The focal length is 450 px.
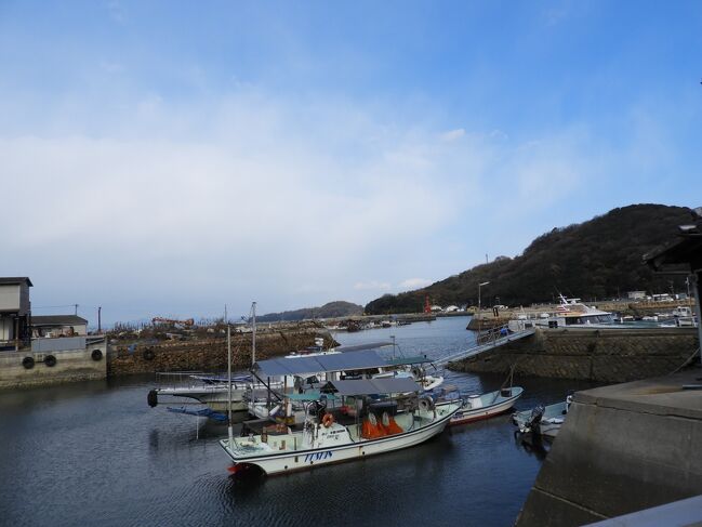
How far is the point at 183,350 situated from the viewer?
175 ft

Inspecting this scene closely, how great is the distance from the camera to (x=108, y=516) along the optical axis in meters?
14.1

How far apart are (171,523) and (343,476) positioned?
598cm

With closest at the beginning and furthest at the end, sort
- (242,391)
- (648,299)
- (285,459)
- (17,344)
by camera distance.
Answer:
(285,459) < (242,391) < (17,344) < (648,299)

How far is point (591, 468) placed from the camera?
7425 mm

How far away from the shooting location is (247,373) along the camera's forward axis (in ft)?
146

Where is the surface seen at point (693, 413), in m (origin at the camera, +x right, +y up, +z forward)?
(4.86, -2.14, 6.33)

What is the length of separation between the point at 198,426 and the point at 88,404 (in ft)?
41.7

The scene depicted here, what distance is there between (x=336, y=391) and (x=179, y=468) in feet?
23.4

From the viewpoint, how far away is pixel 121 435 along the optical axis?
929 inches

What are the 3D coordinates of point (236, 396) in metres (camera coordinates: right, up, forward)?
(-7.35, -8.54, 28.56)

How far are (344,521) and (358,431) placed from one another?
5.26 m

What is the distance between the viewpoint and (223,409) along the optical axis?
27703 mm

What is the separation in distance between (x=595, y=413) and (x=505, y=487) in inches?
348

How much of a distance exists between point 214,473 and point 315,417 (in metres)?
4.43

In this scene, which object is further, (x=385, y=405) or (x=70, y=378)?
(x=70, y=378)

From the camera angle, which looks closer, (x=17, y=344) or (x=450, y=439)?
(x=450, y=439)

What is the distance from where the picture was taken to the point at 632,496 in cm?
674

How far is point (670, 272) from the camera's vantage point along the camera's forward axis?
11.0m

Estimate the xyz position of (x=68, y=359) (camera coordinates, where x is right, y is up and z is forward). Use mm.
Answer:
(-26557, -9080, 41898)

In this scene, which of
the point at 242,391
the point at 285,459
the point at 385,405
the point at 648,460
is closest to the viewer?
the point at 648,460

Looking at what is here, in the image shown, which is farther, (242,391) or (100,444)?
(242,391)

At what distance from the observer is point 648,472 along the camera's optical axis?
21.8 ft
